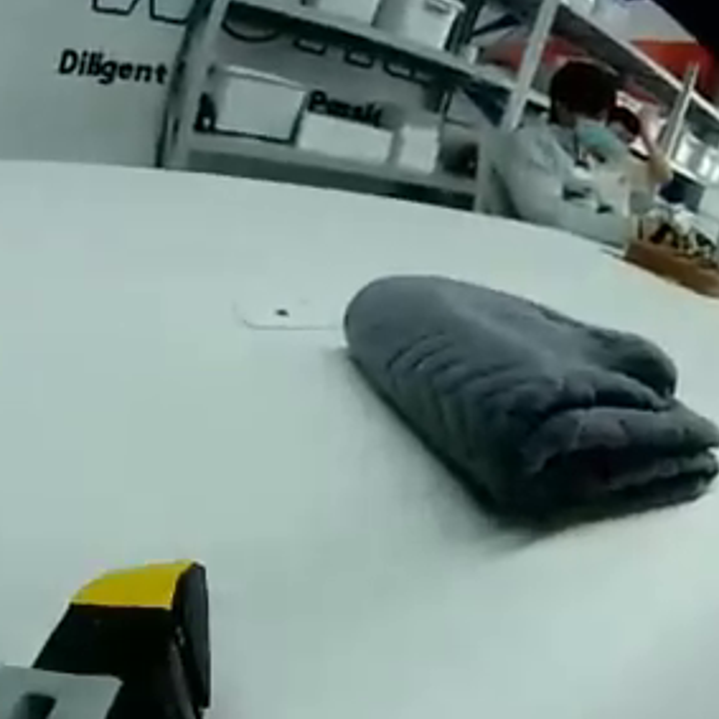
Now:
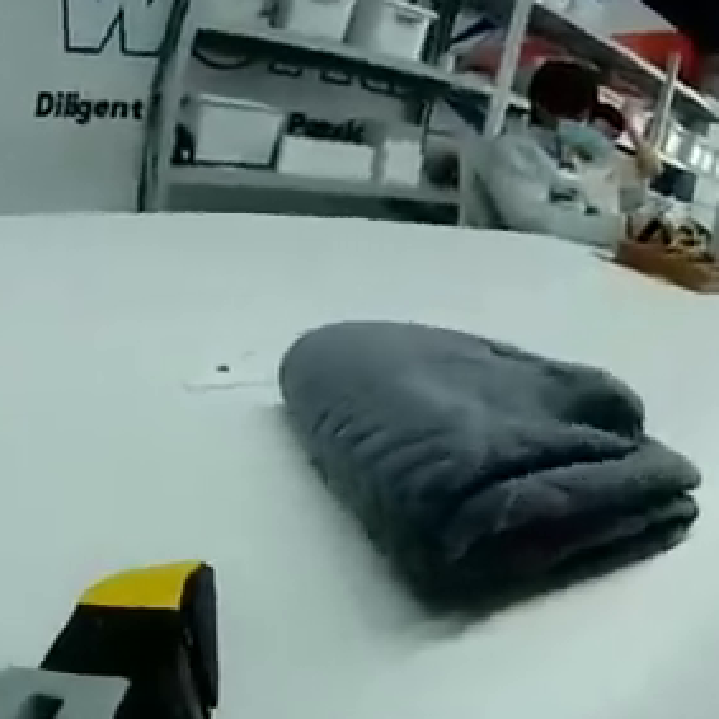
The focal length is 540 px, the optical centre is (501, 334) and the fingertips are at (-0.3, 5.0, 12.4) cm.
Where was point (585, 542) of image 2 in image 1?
[631, 477]
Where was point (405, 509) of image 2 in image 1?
[491, 425]
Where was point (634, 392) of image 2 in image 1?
[669, 358]
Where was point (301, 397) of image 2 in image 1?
[367, 340]
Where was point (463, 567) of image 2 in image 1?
[537, 483]
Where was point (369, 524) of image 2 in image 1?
[441, 448]
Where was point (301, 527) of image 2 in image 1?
[365, 456]
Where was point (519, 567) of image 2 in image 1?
[579, 491]
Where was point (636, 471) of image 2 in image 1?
[674, 422]
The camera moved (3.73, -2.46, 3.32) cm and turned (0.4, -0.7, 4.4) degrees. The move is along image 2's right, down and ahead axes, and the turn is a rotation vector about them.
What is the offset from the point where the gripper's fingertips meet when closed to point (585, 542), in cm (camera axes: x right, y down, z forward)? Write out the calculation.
Match in image 1: (631, 477)
Lens distortion: too large to triangulate
Depth by eye: about 23.0 cm
Right of the camera: about 3.8 cm
Down from the camera: about 9.4 cm
From the fingertips = (right, down, depth) - fingertips = (3.8, 9.4, 23.0) - (-0.3, 5.0, 12.4) = (4.1, 4.4, 10.6) cm
Between the fingers? no
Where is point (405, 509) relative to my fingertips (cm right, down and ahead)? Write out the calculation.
Match in image 1: (491, 425)
Lens distortion: small
Corrected for the turn = (491, 425) rotated by (-0.4, 0.7, -4.4) degrees = (505, 429)
Shift in x = 505 - 405 = 100 px
Pixels from centre = 505 - 501 = 4 px
Depth = (focal length * move right - pixels from centre * move ahead) / shift = (540 * 3.73 - 4 * 3.32) / 100 = (2014.2 - 13.28) / 100 = 2000.92 / 100 = 20.0 cm
Right of the camera: about -3.7 cm
Down from the camera: about 6.8 cm
From the fingertips = (right, down, depth) - fingertips = (-3.7, 6.8, 20.0) - (-0.3, 5.0, 12.4) = (-3.4, 1.8, 7.6) cm
Between the fingers? no
